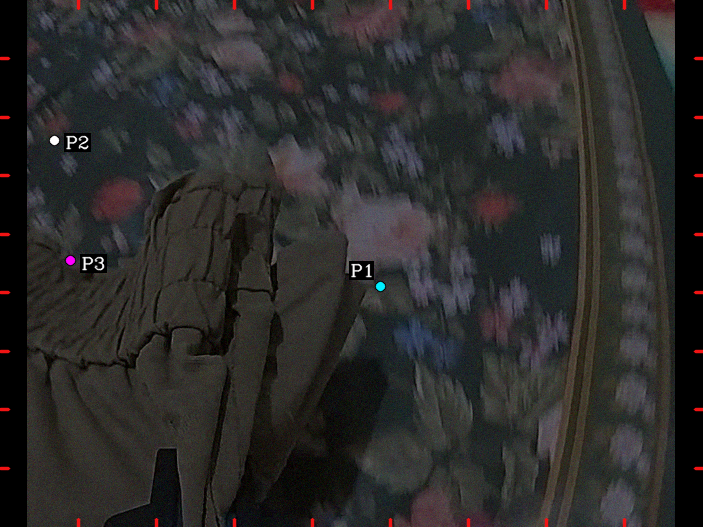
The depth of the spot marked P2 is 301 mm.
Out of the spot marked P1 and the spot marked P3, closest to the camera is the spot marked P3.
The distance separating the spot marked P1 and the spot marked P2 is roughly 218 mm.
